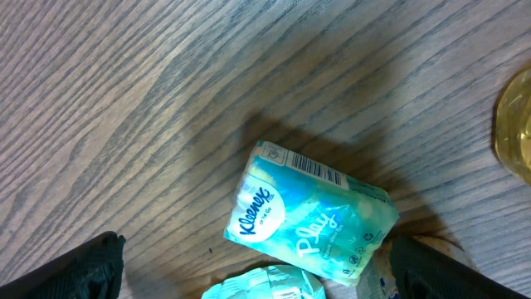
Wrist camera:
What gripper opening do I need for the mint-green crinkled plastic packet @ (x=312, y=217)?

I'd put it at 0.074 m.

